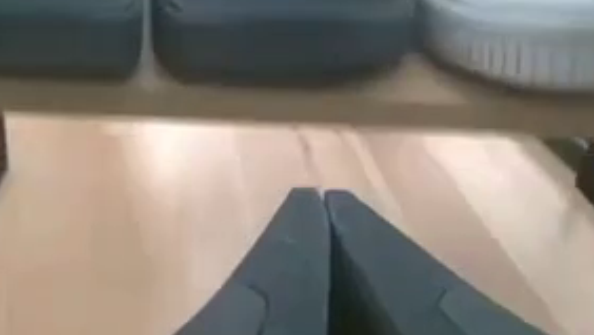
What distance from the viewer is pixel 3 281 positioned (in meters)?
0.348

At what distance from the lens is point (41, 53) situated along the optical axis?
20.5 centimetres

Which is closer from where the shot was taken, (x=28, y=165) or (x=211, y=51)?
(x=211, y=51)

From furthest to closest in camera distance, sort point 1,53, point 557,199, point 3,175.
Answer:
point 557,199
point 3,175
point 1,53

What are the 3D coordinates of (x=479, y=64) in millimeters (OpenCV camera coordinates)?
(58, -33, 221)

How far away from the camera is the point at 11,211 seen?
0.400 meters

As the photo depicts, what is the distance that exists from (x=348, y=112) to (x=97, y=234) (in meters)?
0.227

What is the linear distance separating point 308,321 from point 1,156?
0.415m

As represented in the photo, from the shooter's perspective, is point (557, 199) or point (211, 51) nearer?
point (211, 51)

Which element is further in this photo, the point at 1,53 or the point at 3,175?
the point at 3,175

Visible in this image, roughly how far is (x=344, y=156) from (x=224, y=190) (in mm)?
107

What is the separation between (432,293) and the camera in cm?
7.4

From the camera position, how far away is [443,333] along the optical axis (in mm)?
67

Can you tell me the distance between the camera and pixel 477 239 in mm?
443

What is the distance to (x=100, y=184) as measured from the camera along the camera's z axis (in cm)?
44.1

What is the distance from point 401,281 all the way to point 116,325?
28.0cm

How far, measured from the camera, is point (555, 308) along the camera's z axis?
15.40 inches

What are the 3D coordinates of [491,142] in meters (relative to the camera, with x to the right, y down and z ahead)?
(0.157, -0.021, 0.568)

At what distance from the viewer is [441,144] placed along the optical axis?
554 mm

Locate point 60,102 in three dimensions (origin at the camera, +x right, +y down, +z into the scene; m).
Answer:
(-0.075, -0.021, 0.211)

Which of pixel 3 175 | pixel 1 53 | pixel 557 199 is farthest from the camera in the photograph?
pixel 557 199

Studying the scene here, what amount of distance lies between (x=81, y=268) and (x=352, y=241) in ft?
1.006

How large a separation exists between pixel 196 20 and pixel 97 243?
0.698 feet
